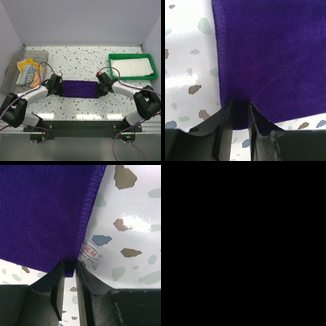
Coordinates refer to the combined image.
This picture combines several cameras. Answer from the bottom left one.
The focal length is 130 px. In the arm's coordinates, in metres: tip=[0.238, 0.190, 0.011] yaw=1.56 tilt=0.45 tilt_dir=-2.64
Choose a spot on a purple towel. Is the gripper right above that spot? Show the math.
Purple towel: pixel (28, 212)
Spot straight below the gripper: (70, 263)
Gap right in the picture ≈ -0.042 m
Gap up in the picture ≈ 0.056 m
Picture right, in the arm's axes = (cos(yaw), sin(yaw)) = (cos(1.56), sin(1.56)) = (0.011, 1.000)
Picture up, in the arm's axes = (-sin(yaw), cos(yaw)) = (-1.000, 0.011)
Move = gap right · picture right + gap up · picture up = -0.042 · (0.011, 1.000) + 0.056 · (-1.000, 0.011) = (-0.056, -0.041) m
Goal = tip + move = (0.238, 0.190) + (-0.056, -0.041) = (0.182, 0.149) m
Distance to move = √((-0.056)² + (-0.041)²) = 0.069 m
Lined up (within 0.02 m)? 0.069 ≥ 0.02, so no
